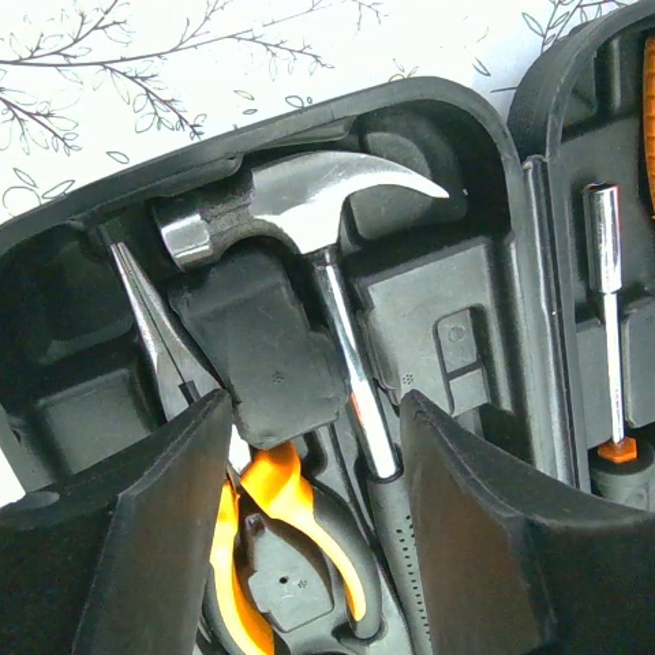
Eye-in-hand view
How far should the end effector advance along its axis to be level with the case at pixel (x=476, y=317)?
About 2.3 cm along the axis.
How far should the end effector advance along its axis to be level with the hammer at pixel (x=291, y=198)?
About 2.9 cm along the axis.
How far should the end effector advance along its axis to be level with the screwdriver at pixel (x=601, y=197)?
About 4.9 cm along the axis.
Work out how far the pliers at pixel (x=266, y=474) is from the camera's viewpoint.
It's about 15.8 cm away.
Is the case at pixel (x=476, y=317) right of the gripper or left of it?
Right!
For the next grasp on the screwdriver at pixel (x=601, y=197), shift left or shift right?
That's right.
Looking at the image, how far left or right of the fingertips is the pliers at pixel (x=266, y=474)?
About 1.4 cm to the left.
